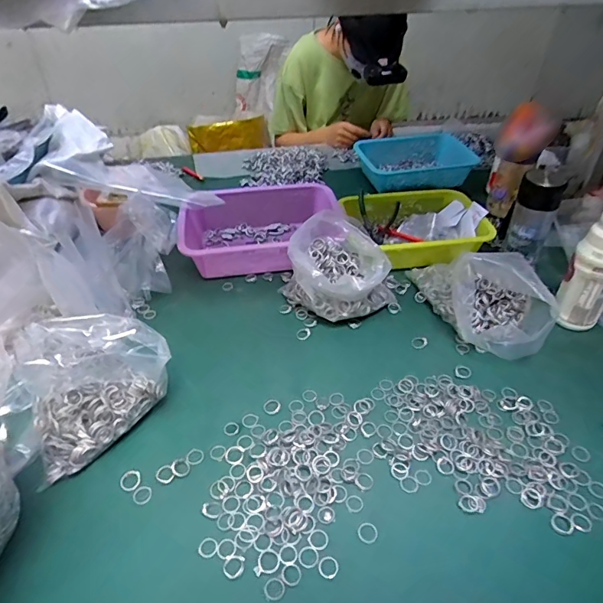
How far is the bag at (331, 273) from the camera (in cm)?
73.4
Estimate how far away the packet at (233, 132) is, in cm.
177.3
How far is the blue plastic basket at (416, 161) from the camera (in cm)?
114.4
